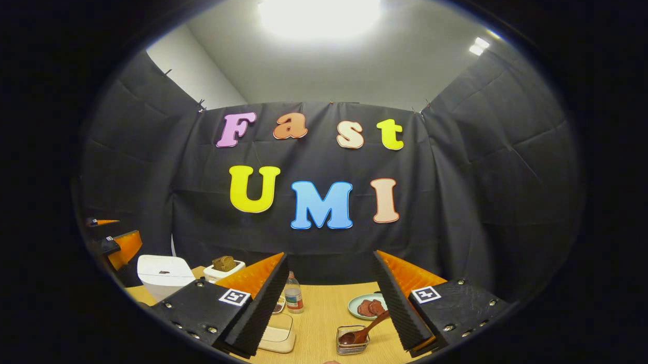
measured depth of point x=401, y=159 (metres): 1.044
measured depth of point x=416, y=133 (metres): 1.097
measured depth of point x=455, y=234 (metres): 0.660
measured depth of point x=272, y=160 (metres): 1.008
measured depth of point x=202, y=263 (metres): 0.810
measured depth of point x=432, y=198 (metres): 0.897
